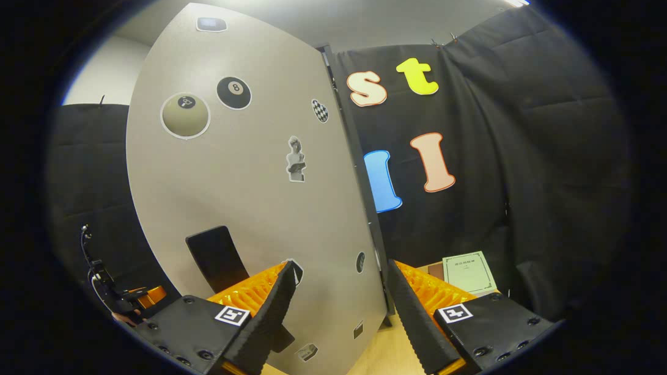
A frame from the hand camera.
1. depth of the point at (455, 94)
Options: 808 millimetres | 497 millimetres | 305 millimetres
808 millimetres
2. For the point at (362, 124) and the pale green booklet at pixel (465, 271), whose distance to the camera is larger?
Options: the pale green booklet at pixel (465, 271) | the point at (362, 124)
the point at (362, 124)
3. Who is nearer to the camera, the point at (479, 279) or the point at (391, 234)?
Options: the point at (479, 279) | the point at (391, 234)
the point at (479, 279)
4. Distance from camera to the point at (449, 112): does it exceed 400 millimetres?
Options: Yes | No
Yes
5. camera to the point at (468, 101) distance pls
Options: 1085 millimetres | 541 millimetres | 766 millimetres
766 millimetres
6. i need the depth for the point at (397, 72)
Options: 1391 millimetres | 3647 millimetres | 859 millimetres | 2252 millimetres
859 millimetres
